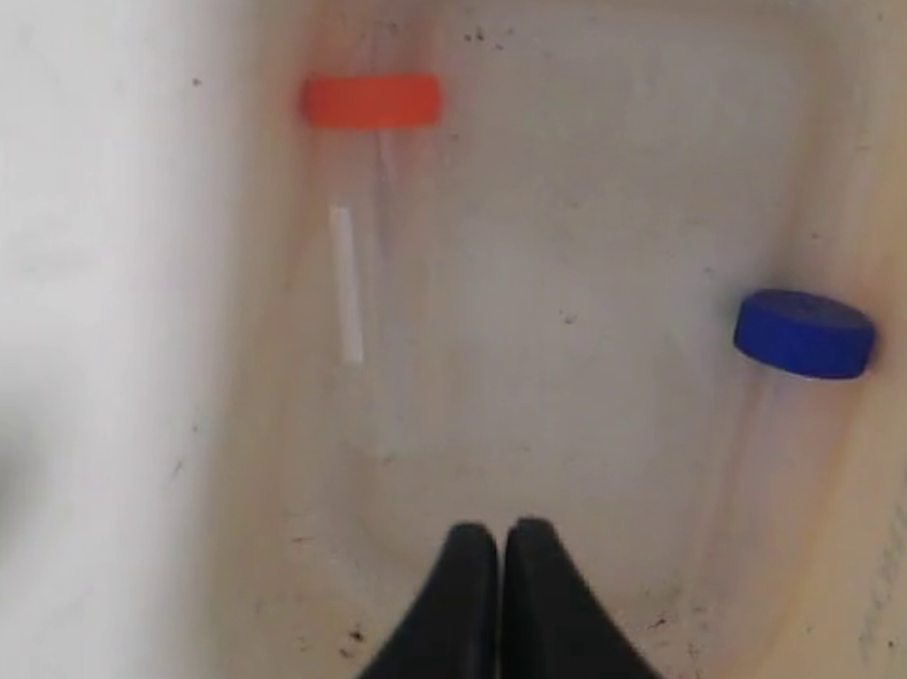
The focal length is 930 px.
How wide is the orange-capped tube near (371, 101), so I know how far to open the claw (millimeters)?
For the orange-capped tube near (371, 101), the width is 14 millimeters.
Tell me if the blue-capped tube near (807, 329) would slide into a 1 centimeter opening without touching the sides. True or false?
False.
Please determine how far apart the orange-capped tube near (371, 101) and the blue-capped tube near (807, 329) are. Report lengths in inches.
The distance from the orange-capped tube near (371, 101) to the blue-capped tube near (807, 329) is 4.8 inches.
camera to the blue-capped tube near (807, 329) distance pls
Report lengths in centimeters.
The distance from the camera to the blue-capped tube near (807, 329) is 23.5 centimeters.
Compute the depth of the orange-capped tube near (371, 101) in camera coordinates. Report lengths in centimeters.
Measured from the camera, the orange-capped tube near (371, 101) is 23.3 centimeters away.
